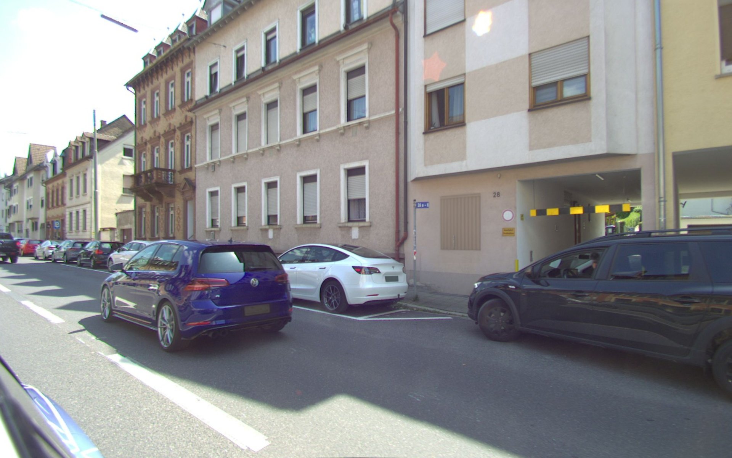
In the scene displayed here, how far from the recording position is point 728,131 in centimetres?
684

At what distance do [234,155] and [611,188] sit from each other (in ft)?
50.8

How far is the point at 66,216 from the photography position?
127 ft

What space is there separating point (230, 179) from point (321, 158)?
6.31 m

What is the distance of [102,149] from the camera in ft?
110

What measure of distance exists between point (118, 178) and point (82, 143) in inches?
218

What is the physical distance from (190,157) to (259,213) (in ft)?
24.0

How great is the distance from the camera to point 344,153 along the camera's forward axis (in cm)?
1310

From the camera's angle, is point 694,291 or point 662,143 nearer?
point 694,291

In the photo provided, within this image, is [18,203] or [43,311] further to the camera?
[18,203]

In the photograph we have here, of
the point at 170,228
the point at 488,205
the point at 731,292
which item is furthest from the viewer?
the point at 170,228

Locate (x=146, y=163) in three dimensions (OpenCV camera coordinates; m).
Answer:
(-13.96, -4.04, 24.90)

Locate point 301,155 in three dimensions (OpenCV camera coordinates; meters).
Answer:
(-2.26, -2.68, 14.58)

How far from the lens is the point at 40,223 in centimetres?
4698

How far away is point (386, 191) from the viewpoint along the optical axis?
39.0ft

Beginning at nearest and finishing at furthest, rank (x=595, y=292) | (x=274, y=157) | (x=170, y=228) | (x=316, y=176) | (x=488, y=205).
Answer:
(x=595, y=292) < (x=488, y=205) < (x=316, y=176) < (x=274, y=157) < (x=170, y=228)

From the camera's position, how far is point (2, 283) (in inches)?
491

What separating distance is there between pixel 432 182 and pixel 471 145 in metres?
1.63

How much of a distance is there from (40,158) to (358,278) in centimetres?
5861

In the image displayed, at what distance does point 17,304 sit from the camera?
8.37 m

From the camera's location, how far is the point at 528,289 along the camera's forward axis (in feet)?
17.6

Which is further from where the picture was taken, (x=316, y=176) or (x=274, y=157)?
(x=274, y=157)

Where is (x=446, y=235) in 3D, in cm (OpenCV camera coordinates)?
(250, 21, 1101)
